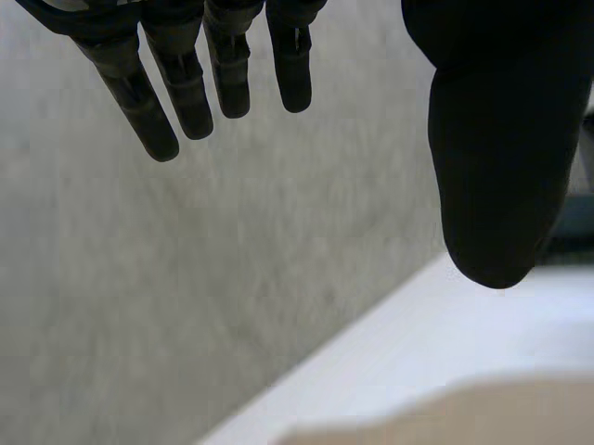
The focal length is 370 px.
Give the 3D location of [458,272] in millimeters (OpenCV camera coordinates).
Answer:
(321, 93, 727)

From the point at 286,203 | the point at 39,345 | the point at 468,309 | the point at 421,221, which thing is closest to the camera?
the point at 39,345

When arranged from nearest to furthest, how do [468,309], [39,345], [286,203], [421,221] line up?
[39,345], [468,309], [286,203], [421,221]

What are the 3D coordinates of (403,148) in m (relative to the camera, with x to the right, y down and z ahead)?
(0.259, -0.189, 0.894)

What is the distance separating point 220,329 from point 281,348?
4.61 inches

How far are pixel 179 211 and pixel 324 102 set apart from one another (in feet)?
1.326

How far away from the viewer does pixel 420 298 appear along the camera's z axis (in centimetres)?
68.8

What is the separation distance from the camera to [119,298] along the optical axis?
0.520m

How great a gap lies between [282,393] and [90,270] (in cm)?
33.9

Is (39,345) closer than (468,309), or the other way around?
(39,345)

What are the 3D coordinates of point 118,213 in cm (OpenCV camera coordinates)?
(-26.7, -1.8, 54.0)

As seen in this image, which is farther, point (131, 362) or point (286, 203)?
point (286, 203)

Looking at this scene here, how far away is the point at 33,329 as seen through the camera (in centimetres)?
46.3

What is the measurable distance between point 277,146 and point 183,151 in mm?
185

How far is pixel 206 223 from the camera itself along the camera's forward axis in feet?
1.989

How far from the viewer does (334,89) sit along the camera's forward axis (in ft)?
2.671

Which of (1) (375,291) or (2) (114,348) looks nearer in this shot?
(2) (114,348)

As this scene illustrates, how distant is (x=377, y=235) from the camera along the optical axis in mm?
796

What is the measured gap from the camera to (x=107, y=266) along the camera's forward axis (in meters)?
0.520

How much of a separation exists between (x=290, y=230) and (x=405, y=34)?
0.681 m

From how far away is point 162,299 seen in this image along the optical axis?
1.803 ft

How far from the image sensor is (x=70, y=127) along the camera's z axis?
52.8 centimetres

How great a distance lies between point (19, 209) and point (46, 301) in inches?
5.01
